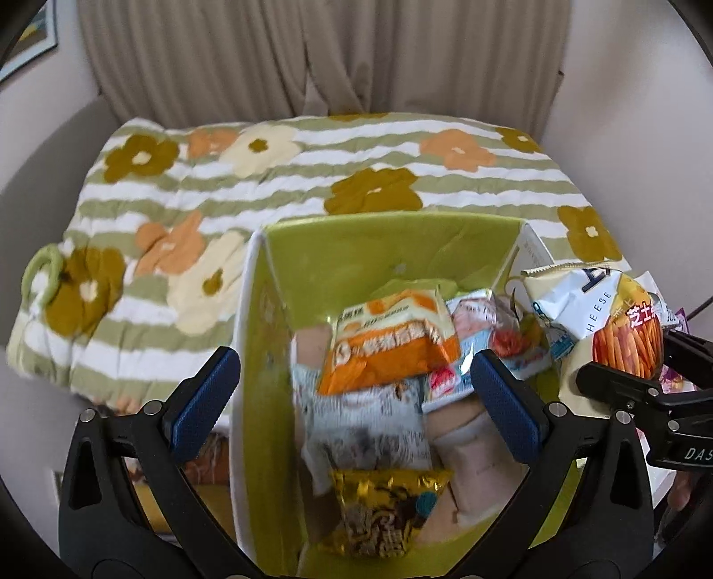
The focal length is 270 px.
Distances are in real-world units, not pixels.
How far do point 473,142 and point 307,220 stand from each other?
103.3cm

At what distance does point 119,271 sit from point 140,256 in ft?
0.248

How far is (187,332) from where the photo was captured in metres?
0.497

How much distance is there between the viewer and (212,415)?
0.260 feet

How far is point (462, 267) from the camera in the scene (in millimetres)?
274

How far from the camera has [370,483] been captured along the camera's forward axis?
0.513 ft

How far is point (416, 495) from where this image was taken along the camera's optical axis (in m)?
0.153

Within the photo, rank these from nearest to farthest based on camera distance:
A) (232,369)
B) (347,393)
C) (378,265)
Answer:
(232,369), (347,393), (378,265)

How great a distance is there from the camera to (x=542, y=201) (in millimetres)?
768

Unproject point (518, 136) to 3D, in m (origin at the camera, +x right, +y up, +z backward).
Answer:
(0.809, 0.687, -1.055)

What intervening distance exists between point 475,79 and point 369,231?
125.9 cm

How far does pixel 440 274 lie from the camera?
0.913ft

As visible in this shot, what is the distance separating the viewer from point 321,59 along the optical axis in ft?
2.657

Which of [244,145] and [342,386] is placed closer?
[342,386]

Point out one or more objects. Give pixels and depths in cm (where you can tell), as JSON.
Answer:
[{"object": "green box", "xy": [391, 250], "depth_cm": 24.9}, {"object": "gold packet", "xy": [383, 511]}, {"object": "quilt", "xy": [267, 178], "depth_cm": 79.2}]

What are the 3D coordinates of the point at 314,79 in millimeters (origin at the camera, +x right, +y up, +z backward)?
(-165, 792, -896)

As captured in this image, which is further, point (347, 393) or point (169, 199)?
point (169, 199)

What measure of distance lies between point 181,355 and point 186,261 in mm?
251
